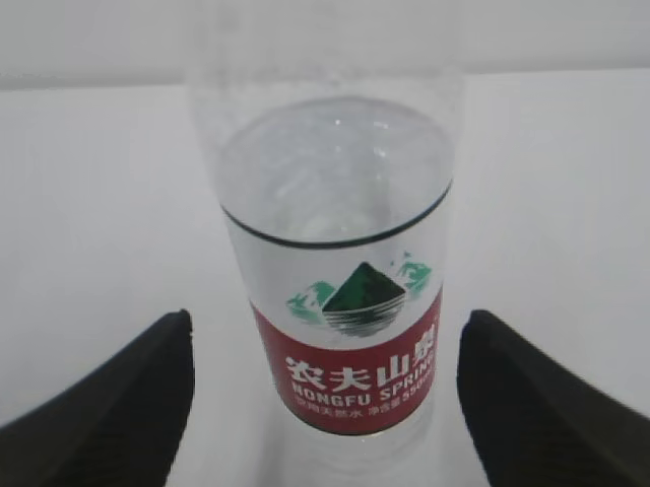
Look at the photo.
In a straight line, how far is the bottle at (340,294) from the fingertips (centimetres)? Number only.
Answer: 1.0
